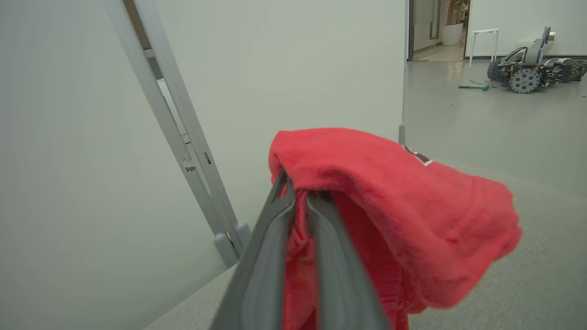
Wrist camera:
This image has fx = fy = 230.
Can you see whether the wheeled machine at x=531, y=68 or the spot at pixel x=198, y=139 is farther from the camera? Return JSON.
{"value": "wheeled machine at x=531, y=68"}
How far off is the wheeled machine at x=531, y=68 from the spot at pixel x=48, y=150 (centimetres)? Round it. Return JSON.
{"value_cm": 334}
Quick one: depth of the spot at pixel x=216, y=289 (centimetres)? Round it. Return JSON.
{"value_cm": 38}
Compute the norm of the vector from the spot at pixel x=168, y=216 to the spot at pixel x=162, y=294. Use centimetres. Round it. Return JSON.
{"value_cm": 24}
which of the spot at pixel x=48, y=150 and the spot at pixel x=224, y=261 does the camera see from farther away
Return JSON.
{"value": "spot at pixel x=224, y=261"}
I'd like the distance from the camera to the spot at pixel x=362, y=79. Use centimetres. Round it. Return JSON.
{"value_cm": 86}
